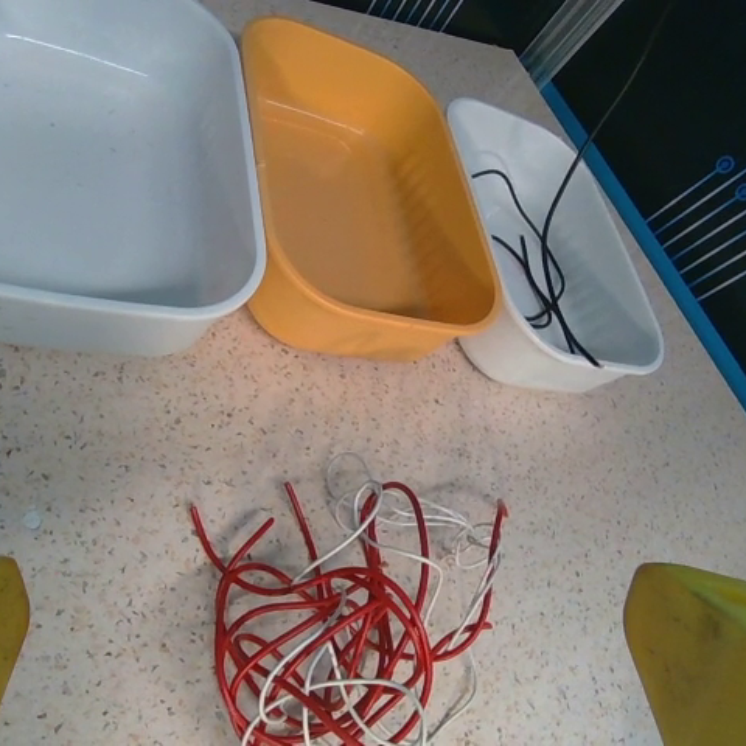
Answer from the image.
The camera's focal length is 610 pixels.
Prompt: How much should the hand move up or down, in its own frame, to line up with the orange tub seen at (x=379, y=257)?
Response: down by 5.3 centimetres

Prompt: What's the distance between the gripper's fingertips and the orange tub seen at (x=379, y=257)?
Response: 36.9 centimetres

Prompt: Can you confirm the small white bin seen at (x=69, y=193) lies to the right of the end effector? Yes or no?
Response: no

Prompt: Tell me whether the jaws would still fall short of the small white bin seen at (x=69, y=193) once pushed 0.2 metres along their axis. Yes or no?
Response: yes

